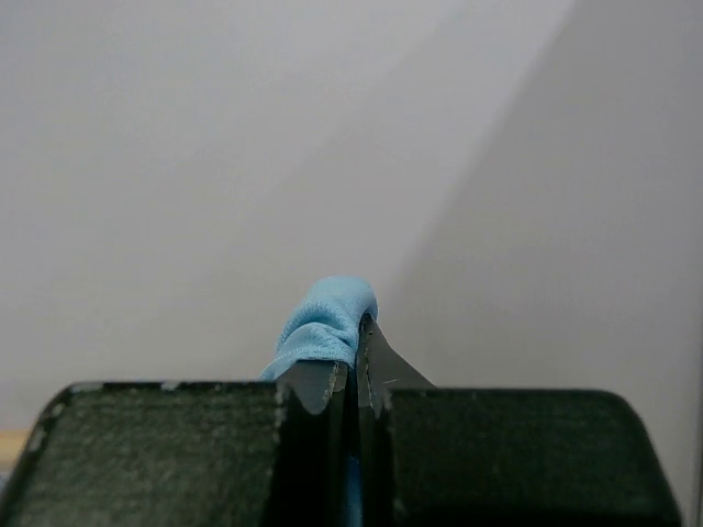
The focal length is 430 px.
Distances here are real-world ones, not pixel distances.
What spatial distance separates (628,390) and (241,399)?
65.3 cm

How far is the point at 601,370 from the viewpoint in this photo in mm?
544

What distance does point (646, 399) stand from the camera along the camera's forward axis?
0.555 metres

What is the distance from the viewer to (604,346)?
53.0cm

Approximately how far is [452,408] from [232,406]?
0.75 inches

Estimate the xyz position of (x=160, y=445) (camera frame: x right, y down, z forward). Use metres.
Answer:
(-0.017, 0.016, 0.035)

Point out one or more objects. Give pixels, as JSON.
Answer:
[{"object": "shorts", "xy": [324, 324]}]

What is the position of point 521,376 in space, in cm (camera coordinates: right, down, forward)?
(20.9, 15.5, 55.9)

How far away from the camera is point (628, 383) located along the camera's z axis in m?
0.548

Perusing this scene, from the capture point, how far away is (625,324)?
513 millimetres

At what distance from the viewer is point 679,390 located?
1.782 ft

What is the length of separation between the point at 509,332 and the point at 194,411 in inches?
21.38

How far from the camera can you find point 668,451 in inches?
23.20

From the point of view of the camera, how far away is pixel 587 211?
0.462 m
